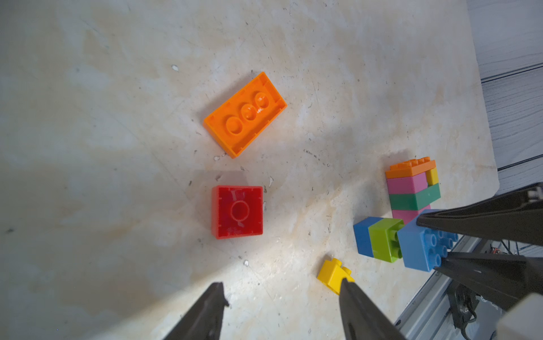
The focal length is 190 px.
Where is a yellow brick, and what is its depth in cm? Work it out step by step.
Location: (332, 274)
Opposite edges: (327, 286), (342, 267)
Size in pixels = sqrt((342 - 327)^2 + (286 - 267)^2) = 24 px
Real size ≈ 2.2 cm
Distance from the camera = focal length * real size / size in pixels = 190 * 2.2 / 24 = 17.4 cm
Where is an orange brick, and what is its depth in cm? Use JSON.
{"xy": [236, 123], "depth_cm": 14.0}
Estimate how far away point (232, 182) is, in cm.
14.5
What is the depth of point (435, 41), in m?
0.34
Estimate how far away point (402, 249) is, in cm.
16.7
